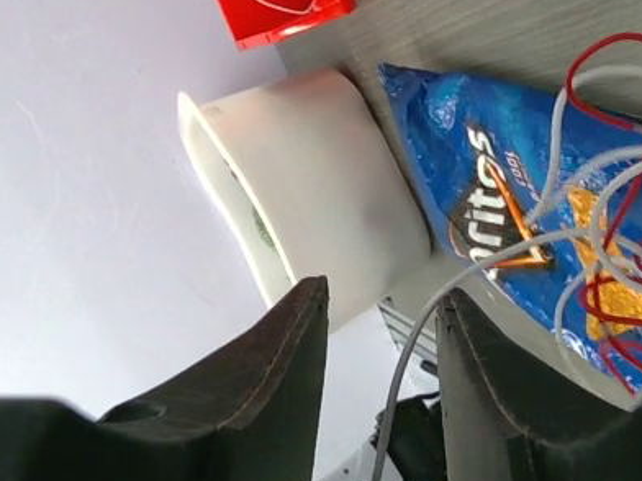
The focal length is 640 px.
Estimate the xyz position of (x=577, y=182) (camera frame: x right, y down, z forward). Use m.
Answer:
(0.129, -0.029, 0.310)

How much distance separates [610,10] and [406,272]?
0.373 metres

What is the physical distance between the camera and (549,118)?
31.4 centimetres

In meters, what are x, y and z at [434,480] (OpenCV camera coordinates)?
(0.107, 0.224, 0.597)

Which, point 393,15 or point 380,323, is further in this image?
point 380,323

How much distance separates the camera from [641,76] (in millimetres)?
272

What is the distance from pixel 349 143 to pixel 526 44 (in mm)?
254

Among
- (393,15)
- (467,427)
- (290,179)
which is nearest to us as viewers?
(467,427)

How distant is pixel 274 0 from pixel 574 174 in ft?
1.157

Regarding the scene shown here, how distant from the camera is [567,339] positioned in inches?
14.65

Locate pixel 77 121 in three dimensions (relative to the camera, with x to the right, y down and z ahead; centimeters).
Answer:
(-29.7, -14.7, 81.8)

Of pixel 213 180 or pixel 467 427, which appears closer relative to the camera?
pixel 467 427

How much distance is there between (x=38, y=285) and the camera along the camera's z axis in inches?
32.89

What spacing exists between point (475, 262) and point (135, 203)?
1.802 ft

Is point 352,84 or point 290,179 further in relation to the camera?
point 352,84

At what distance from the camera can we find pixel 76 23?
2.625ft

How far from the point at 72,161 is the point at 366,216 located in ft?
1.417

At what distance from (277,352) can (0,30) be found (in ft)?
2.682

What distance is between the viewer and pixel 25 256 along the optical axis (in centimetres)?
82.6

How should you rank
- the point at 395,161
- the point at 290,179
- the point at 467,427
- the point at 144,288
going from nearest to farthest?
1. the point at 467,427
2. the point at 290,179
3. the point at 395,161
4. the point at 144,288

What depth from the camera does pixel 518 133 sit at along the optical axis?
1.104 feet

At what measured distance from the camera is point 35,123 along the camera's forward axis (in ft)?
2.645

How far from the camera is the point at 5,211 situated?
0.813 m
